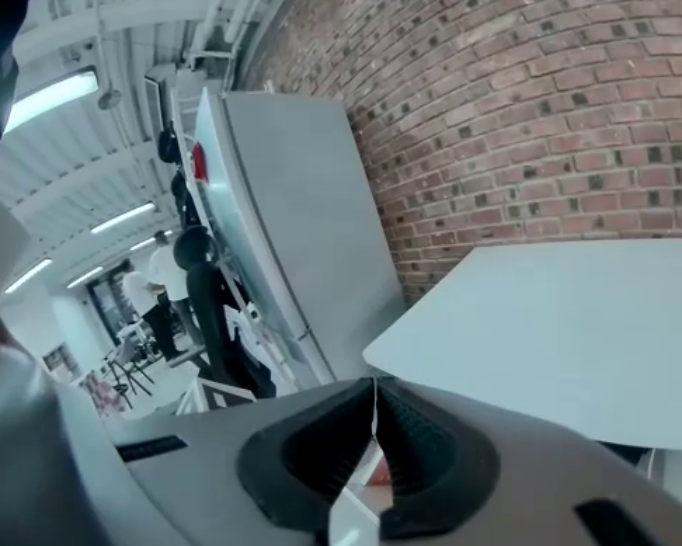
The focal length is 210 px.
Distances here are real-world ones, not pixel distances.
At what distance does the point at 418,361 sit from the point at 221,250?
1.01m

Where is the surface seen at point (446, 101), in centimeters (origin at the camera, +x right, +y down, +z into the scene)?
(32.6, -57.1, 52.2)

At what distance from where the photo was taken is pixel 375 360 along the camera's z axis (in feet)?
1.17

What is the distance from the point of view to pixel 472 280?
0.47 meters

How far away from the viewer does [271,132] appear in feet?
2.00

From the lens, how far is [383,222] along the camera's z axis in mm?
972

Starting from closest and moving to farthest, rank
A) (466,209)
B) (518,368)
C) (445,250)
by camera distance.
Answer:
(518,368), (466,209), (445,250)

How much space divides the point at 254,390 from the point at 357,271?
0.69m

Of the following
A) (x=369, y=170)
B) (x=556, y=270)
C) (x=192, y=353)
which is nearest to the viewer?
(x=556, y=270)

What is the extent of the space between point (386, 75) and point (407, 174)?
41.5 centimetres

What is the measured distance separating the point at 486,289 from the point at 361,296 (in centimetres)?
49.7

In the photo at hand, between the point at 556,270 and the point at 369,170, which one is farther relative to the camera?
the point at 369,170

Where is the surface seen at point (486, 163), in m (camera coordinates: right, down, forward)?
(0.449, -0.354, 0.526)

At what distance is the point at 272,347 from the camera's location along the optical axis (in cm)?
114.4

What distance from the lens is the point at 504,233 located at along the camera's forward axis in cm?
57.1

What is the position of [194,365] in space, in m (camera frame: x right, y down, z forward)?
(-0.811, 0.495, 1.023)

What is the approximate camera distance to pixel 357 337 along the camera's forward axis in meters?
0.82

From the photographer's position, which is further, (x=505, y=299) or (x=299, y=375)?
(x=299, y=375)

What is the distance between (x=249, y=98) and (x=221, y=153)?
227mm

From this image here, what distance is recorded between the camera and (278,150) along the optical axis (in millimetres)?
628

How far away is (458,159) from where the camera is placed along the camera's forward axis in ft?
1.94

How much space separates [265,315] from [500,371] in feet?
2.78

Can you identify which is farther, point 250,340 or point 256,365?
point 250,340
